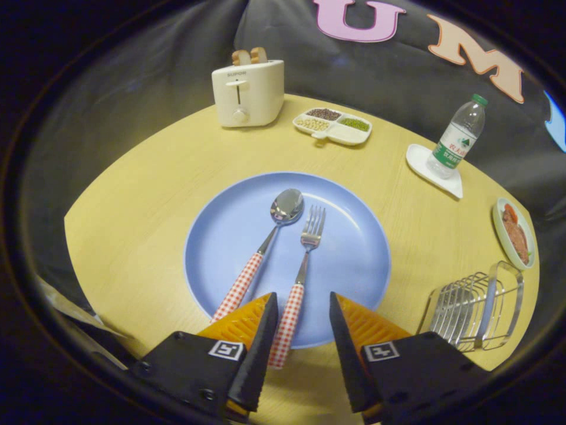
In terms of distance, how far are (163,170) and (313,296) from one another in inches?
14.08

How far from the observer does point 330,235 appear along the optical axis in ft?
0.71

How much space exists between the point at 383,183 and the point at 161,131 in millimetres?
585

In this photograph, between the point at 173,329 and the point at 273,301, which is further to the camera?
the point at 173,329

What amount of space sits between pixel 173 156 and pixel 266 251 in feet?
1.04

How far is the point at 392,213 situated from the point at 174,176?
1.205 ft

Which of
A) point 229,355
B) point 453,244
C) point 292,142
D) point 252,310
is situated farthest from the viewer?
point 292,142

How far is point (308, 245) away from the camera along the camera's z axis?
20.6 centimetres

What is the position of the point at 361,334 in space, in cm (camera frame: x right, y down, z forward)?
(3.7, 7.1, 7.2)

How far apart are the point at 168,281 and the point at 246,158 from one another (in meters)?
0.25

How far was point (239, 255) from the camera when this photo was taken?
20.1cm

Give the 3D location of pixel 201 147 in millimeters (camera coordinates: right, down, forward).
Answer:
(-174, -152, 356)

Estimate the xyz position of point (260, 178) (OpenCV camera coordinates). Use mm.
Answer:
(-29, -49, 243)

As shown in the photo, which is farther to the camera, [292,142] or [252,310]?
[292,142]

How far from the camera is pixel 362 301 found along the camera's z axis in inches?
6.14

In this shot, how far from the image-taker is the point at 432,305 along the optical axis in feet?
0.47

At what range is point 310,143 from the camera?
1.147ft

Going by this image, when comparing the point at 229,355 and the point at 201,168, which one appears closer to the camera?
the point at 229,355

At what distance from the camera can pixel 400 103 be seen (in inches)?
16.46

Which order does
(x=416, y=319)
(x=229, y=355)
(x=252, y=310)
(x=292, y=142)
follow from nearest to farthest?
(x=229, y=355) → (x=252, y=310) → (x=416, y=319) → (x=292, y=142)

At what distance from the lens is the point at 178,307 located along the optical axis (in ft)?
0.56

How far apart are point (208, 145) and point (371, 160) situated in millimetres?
324

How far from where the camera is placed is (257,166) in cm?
31.0
